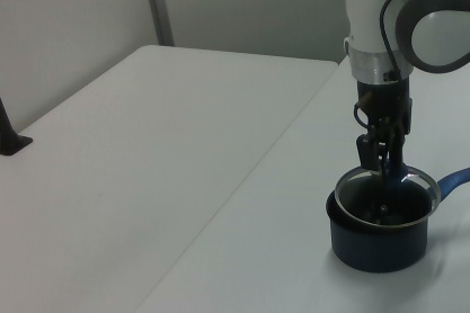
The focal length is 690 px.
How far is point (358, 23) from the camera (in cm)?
88.7
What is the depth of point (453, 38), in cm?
77.9
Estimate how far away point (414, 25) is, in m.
0.79
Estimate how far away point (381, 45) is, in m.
0.90
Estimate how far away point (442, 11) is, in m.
0.77
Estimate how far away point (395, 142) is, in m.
1.07
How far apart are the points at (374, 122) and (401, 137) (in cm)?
9.3
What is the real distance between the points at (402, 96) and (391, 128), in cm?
5.5
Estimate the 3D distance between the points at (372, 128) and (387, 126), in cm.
2.6
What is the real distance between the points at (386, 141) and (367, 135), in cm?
3.9
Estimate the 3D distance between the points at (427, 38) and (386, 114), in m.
0.19
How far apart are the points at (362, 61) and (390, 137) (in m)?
0.14
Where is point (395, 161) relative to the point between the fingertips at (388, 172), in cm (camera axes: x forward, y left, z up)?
1.7, -1.2, 1.9
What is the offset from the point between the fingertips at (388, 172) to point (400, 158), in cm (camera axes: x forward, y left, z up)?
0.7, -2.0, 2.4
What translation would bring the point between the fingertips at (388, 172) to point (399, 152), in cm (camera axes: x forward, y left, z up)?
0.1, -1.8, 3.2
